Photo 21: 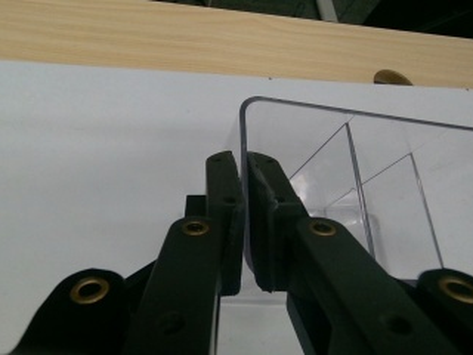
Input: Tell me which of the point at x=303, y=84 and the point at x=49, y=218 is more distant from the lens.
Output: the point at x=303, y=84
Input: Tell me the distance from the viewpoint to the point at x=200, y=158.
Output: approximately 21.0 centimetres
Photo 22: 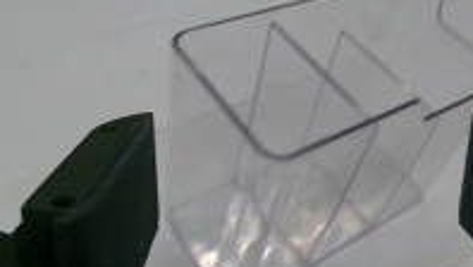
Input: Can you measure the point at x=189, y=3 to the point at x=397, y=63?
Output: approximately 16.6 centimetres
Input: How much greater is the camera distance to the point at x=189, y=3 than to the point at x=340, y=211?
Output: approximately 15.9 centimetres
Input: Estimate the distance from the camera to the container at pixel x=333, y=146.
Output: approximately 15.3 centimetres
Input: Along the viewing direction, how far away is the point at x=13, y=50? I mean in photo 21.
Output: approximately 22.7 centimetres
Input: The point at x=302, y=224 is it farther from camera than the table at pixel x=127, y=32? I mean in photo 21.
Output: no
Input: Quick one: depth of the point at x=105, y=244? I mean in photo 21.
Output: approximately 17.2 centimetres
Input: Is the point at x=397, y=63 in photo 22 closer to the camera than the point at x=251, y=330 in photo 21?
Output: no
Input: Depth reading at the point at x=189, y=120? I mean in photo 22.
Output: approximately 18.0 centimetres
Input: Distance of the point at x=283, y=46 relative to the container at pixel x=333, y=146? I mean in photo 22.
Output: approximately 6.5 centimetres
